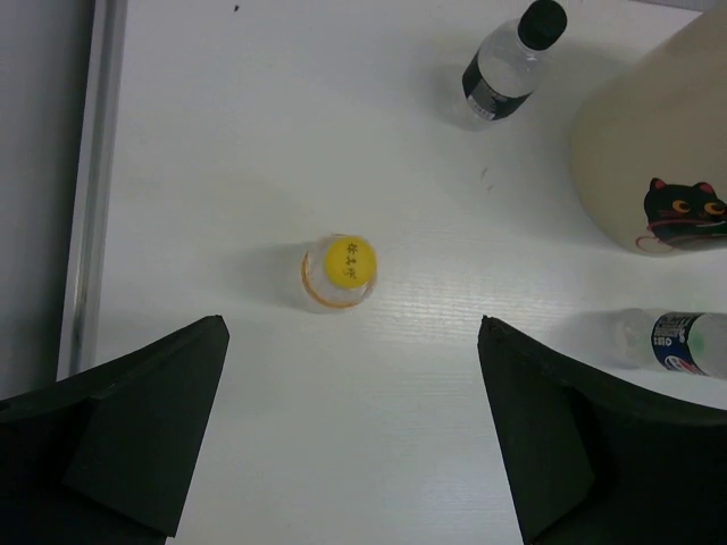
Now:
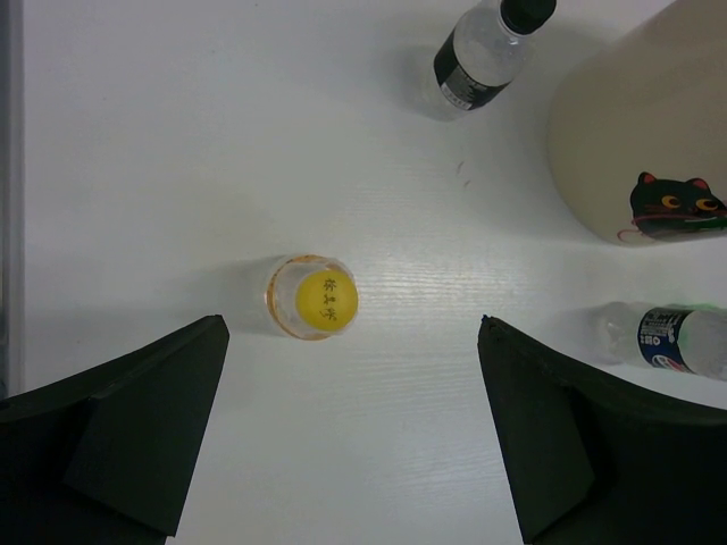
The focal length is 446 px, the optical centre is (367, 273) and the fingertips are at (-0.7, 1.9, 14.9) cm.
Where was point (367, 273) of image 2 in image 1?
[393, 271]
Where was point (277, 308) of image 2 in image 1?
[310, 280]
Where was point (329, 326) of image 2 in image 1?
[351, 287]
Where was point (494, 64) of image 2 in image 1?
[513, 77]
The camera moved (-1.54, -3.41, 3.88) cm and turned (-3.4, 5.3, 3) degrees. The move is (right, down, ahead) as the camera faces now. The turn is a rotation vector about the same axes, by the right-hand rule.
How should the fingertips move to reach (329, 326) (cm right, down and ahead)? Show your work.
In image 1: (351, 287)
Lens distortion: small
Without the rotation = (351, 287) rotated by (3.4, -5.3, -3) degrees = (310, 262)
Shift in y = 262 - 326 = -64 px
Pixels from centre = 262 - 273 = -11 px
Depth = (focal length * move down - pixels from centre * move ahead) / shift = (446 * (-3.41) - (-11) * 3.88) / (-64) = (-1520.86 - (-42.68)) / (-64) = -1478.18 / (-64) = 23.1 cm
Right of the camera = (x - centre x) * depth / focal length = (329 - 367) * 23.1 / 446 = -2.0 cm
Down from the camera = (y - centre y) * depth / focal length = (326 - 273) * 23.1 / 446 = 2.7 cm
From the fingertips = (right, down, depth) - fingertips = (-2.0, 2.7, 23.1) - (-0.7, 1.9, 14.9) = (-1.3, 0.8, 8.2) cm
Between the fingers? no
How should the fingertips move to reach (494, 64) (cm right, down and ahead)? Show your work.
In image 1: (513, 77)
Lens distortion: small
Without the rotation = (513, 77) rotated by (3.4, -5.3, -3) degrees = (461, 43)
Shift in x = 461 - 494 = -33 px
Pixels from centre = 461 - 367 = 94 px
Depth = (focal length * move right - pixels from centre * move ahead) / shift = (446 * (-1.54) - 94 * 3.88) / (-33) = (-686.84 - 364.72) / (-33) = -1051.56 / (-33) = 31.9 cm
Right of the camera = (x - centre x) * depth / focal length = (494 - 367) * 31.9 / 446 = 9.1 cm
Down from the camera = (y - centre y) * depth / focal length = (64 - 273) * 31.9 / 446 = -14.9 cm
From the fingertips = (right, down, depth) - fingertips = (9.1, -14.9, 31.9) - (-0.7, 1.9, 14.9) = (9.8, -16.8, 17.0) cm
Between the fingers? no
